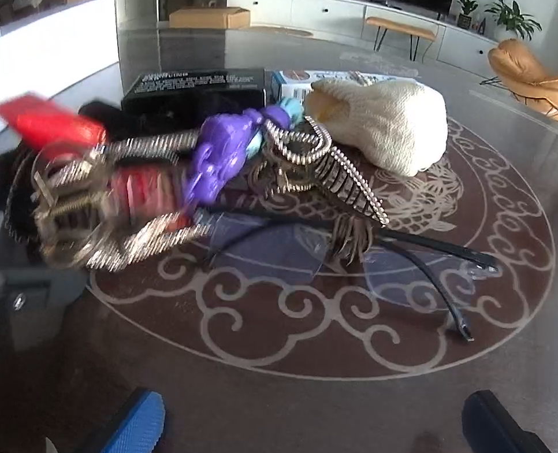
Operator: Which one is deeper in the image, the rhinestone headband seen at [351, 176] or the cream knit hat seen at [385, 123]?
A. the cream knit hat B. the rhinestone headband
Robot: A.
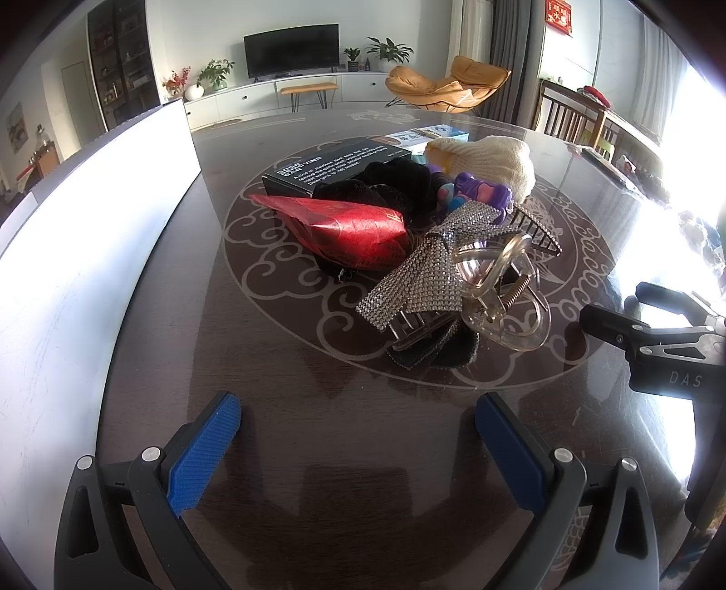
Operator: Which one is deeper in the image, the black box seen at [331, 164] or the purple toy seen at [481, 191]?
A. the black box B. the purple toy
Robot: A.
